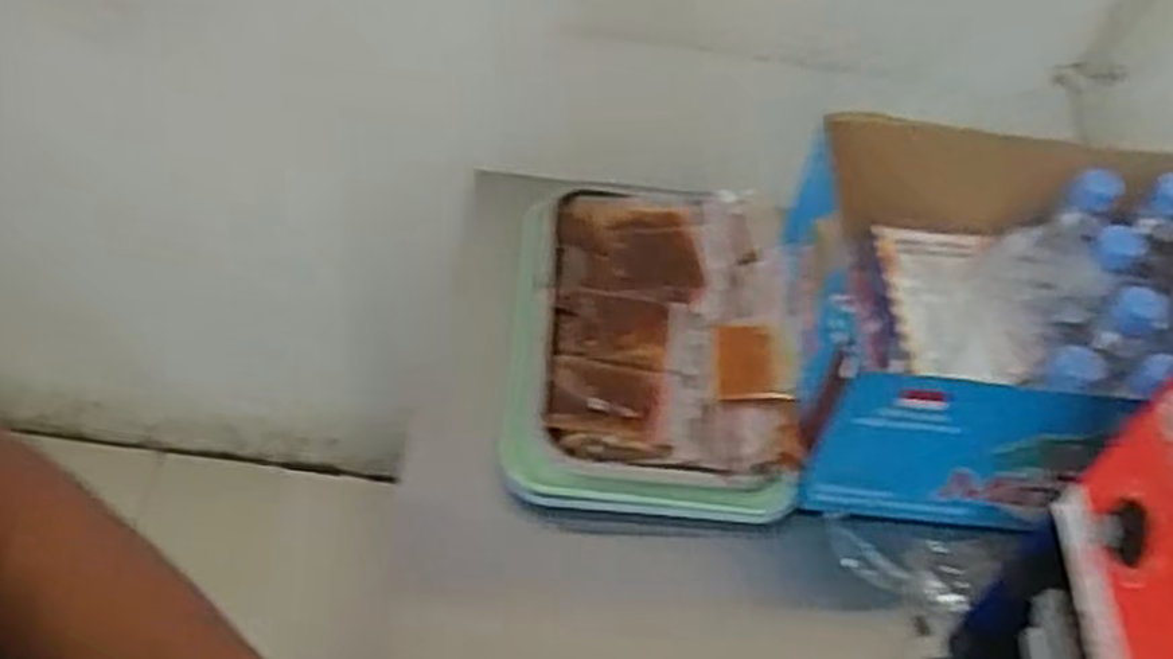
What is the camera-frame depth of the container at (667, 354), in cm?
86.9
